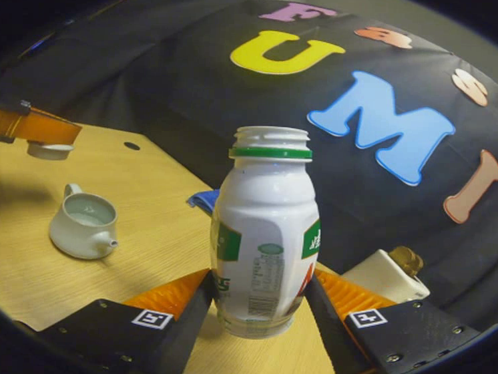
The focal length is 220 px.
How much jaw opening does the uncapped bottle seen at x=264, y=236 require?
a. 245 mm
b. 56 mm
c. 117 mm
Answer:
b
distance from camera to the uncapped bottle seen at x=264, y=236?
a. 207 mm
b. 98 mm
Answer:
b
